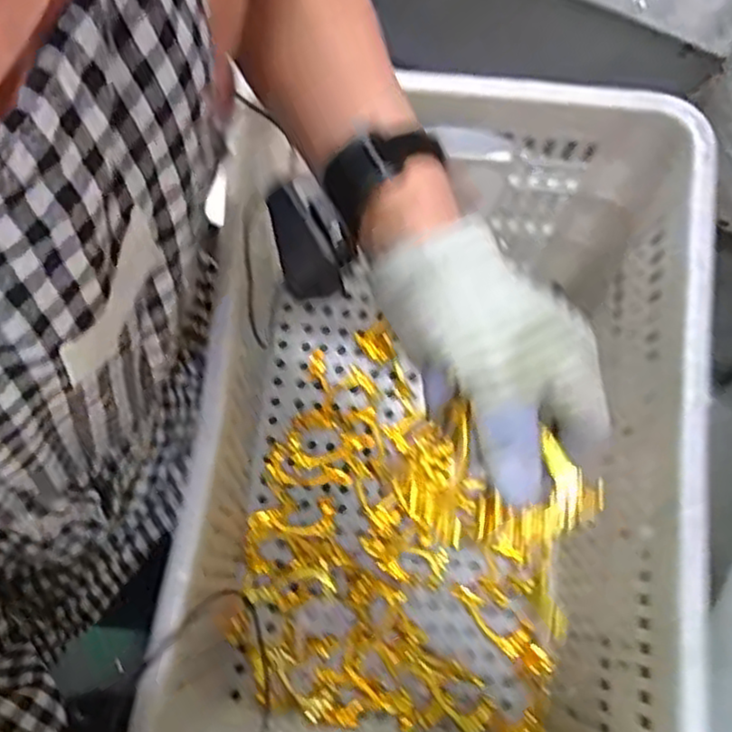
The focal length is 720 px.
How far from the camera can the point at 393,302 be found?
1.216 ft

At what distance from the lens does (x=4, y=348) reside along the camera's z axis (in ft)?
0.744

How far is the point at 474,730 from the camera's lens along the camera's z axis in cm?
65.3

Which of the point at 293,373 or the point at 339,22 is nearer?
the point at 339,22

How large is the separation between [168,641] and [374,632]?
29.8 cm

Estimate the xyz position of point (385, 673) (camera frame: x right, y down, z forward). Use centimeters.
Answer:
(1.8, 29.9, 67.3)

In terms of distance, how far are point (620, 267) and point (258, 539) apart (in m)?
0.420

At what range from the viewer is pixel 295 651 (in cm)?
67.5

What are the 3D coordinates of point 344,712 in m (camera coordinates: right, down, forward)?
(-0.021, 0.332, 0.657)

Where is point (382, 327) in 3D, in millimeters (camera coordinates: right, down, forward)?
(14, -38, 781)

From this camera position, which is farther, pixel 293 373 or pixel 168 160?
pixel 293 373

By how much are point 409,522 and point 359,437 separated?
0.336 ft

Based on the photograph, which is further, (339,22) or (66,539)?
(66,539)

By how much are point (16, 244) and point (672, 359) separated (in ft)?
1.481

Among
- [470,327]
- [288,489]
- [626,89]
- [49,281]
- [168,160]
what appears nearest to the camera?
[49,281]

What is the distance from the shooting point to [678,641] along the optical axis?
18.26 inches

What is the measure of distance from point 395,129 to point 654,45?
455mm

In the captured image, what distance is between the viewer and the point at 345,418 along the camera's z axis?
29.85 inches

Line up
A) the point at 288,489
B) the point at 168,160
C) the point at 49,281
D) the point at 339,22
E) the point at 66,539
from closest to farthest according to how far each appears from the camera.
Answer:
the point at 49,281, the point at 168,160, the point at 339,22, the point at 66,539, the point at 288,489

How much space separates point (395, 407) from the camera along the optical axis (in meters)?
0.761

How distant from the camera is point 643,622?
1.668 ft

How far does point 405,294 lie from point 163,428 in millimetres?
237

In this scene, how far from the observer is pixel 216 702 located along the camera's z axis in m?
0.670
